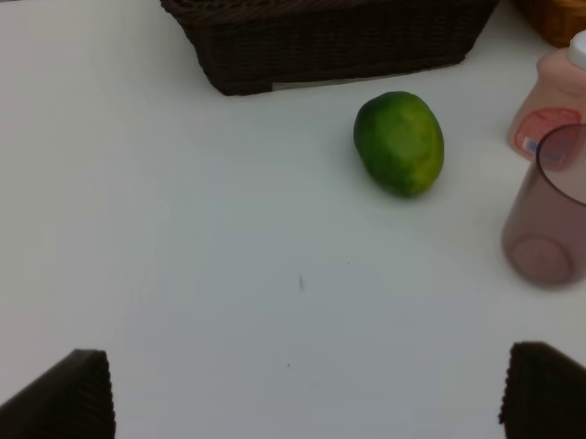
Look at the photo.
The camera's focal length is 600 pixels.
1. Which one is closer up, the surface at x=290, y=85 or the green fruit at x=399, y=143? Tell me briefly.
the green fruit at x=399, y=143
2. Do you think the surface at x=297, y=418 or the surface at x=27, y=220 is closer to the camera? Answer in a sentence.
Pretty sure it's the surface at x=297, y=418.
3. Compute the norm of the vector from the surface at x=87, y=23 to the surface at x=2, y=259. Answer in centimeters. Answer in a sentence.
It comes to 27.2cm.
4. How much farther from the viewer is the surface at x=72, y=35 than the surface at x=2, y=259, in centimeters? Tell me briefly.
Just about 15.2cm.
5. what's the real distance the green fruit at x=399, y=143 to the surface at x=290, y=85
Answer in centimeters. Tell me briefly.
About 14.2cm, straight-line.
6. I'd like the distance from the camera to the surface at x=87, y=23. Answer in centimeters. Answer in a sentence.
The camera is 58.8cm from the surface at x=87, y=23.
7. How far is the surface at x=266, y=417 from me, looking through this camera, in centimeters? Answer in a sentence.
It's 36.4cm away.
